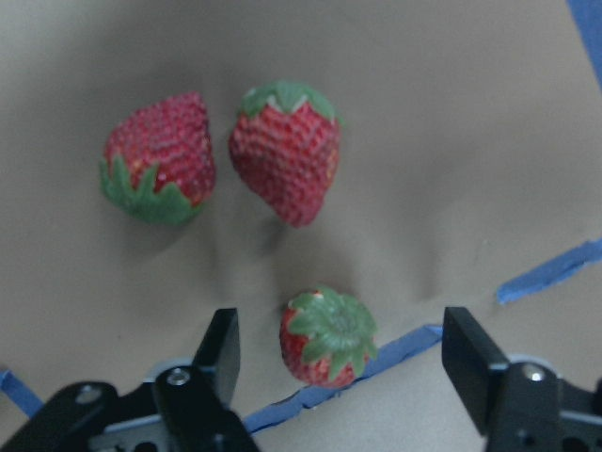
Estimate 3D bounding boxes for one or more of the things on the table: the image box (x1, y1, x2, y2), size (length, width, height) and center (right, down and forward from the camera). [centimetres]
- red strawberry: [101, 92, 215, 224]; [3.3, 2.9, 2.8]; [-4.0, -2.0, 12.9] cm
- red strawberry: [279, 286, 377, 388]; [3.0, 2.4, 3.0]; [0.9, 3.3, 14.5] cm

